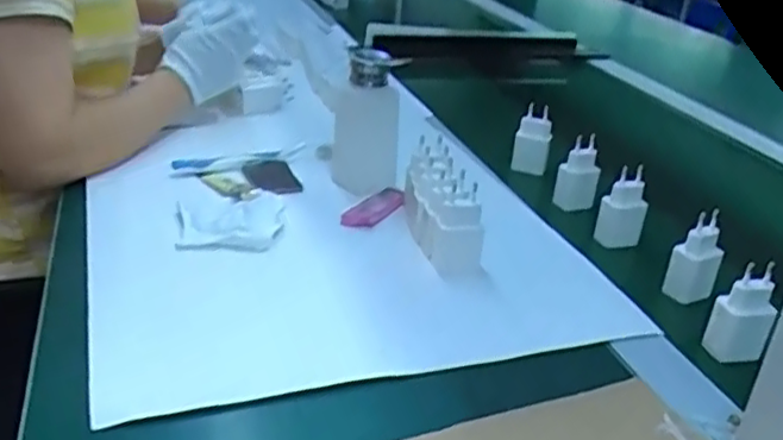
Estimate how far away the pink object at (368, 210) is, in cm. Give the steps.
Edges: (346, 226), (402, 191)
Physical size ≈ 6.4 cm
Apparent size = √((402 - 346)² + (226 - 191)²) = 66 px
Focal length ≈ 750 px
Distance from the camera = focal length × physical size / apparent size = 750 × 6.4 / 66 = 72.7 cm
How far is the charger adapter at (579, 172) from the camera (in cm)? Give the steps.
Edges: (591, 134), (575, 211)
Physical size ≈ 8.6 cm
Apparent size = √((591 - 575)² + (211 - 134)²) = 79 px
Distance from the camera = focal length × physical size / apparent size = 750 × 8.6 / 79 = 81.6 cm
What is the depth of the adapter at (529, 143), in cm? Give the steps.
Edges: (545, 105), (531, 174)
Physical size ≈ 8.6 cm
Apparent size = √((545 - 531)² + (174 - 105)²) = 70 px
Distance from the camera = focal length × physical size / apparent size = 750 × 8.6 / 70 = 92.1 cm
